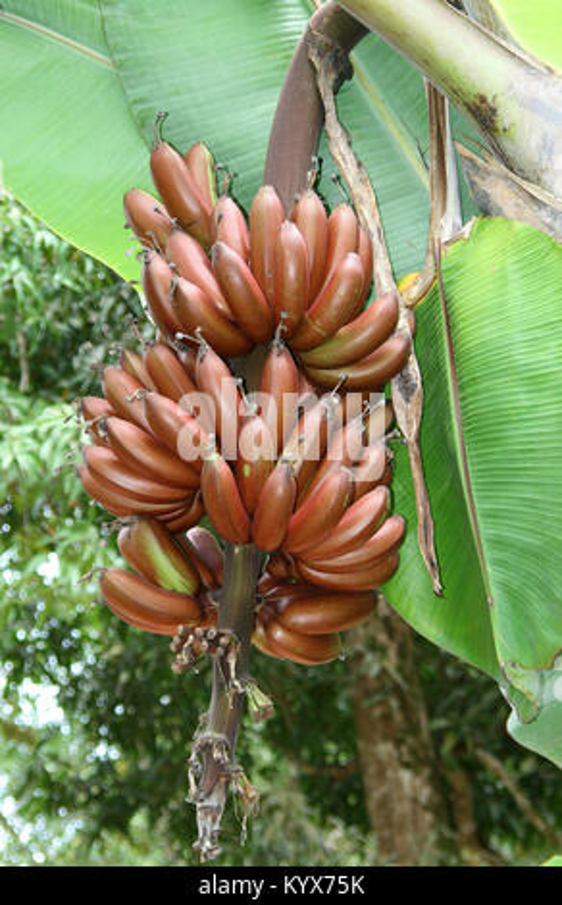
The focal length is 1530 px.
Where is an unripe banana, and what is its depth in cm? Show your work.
Position in the image: (179, 189)
Edges: (156, 120), (204, 243)
Size in the image = √((204 − 156)² + (243 − 120)²) = 132 px
Real size ≈ 14.3 cm
Depth = focal length × real size / size in the image = 1530 × 14.3 / 132 = 165.8 cm
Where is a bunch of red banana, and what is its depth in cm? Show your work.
Position in the image: (262, 274)
Edges: (127, 193), (405, 359)
Size in the image = √((405 − 127)² + (359 − 193)²) = 324 px
Real size ≈ 32.6 cm
Depth = focal length × real size / size in the image = 1530 × 32.6 / 324 = 153.9 cm
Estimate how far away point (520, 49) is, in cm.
150.2
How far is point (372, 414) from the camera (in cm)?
160.4
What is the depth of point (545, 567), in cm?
160.8
